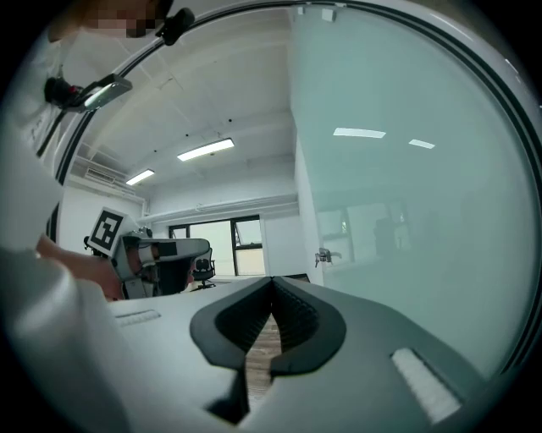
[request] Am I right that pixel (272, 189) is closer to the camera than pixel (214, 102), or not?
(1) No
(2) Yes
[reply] (1) No
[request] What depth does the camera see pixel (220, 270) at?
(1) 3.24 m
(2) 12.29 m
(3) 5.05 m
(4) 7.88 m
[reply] (1) 3.24 m
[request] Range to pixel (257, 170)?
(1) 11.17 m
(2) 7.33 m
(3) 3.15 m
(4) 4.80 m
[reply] (3) 3.15 m
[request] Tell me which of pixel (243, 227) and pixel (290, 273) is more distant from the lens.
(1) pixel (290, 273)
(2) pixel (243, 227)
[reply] (2) pixel (243, 227)
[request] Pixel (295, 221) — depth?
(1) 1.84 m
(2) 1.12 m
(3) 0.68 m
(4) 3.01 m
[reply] (4) 3.01 m
